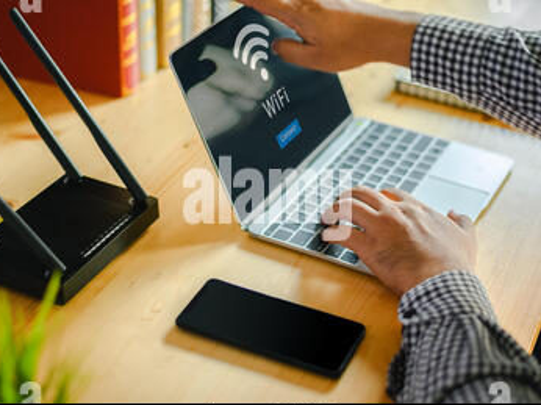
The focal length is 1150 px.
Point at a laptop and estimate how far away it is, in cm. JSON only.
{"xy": [308, 139], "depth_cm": 118.5}
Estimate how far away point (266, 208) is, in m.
1.104
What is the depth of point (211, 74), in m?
1.081
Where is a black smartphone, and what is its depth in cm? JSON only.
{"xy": [272, 327], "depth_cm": 97.1}
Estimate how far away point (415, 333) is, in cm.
94.6
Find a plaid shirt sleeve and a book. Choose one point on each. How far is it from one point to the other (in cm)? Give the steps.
Plaid shirt sleeve: at (460, 349), depth ~ 90.7 cm
Book: at (427, 91), depth ~ 133.4 cm
Offset in the image plane ~ 25.3 cm
Depth offset = 133.4 - 90.7 = 42.7 cm
Distance = sqrt(offset in the image plane**2 + depth offset**2) = sqrt(25.3**2 + 42.7**2) = 49.6 cm
